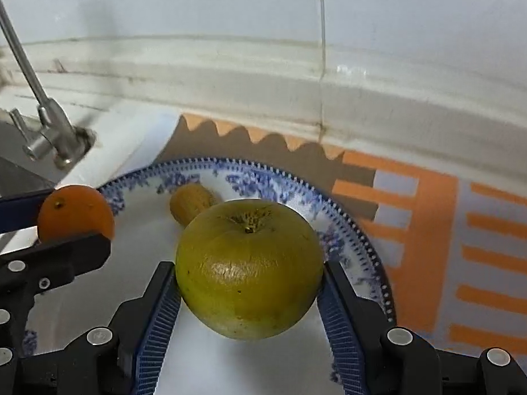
Of the two, the green fruit and the patterned mat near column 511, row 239, which is closest to the camera?
Answer:
The green fruit.
Tell me if the green fruit would slide into a 3 centimetres opening without touching the sides. Return a boolean.
Answer:
False
